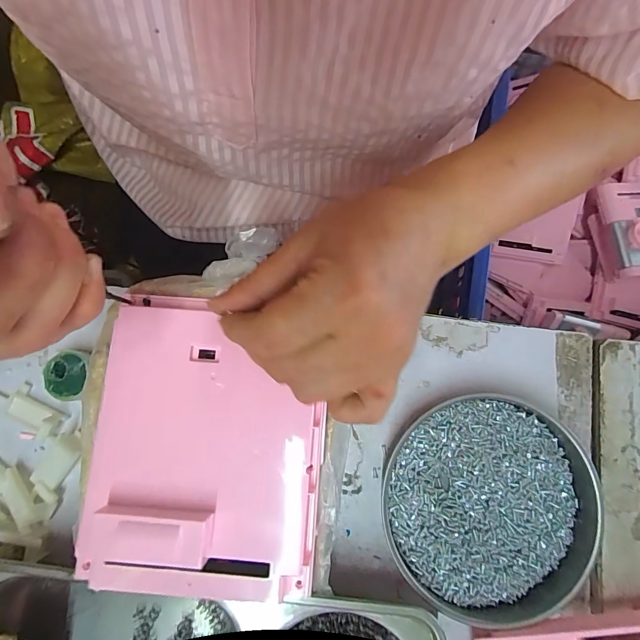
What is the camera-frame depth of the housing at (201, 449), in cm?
21.4
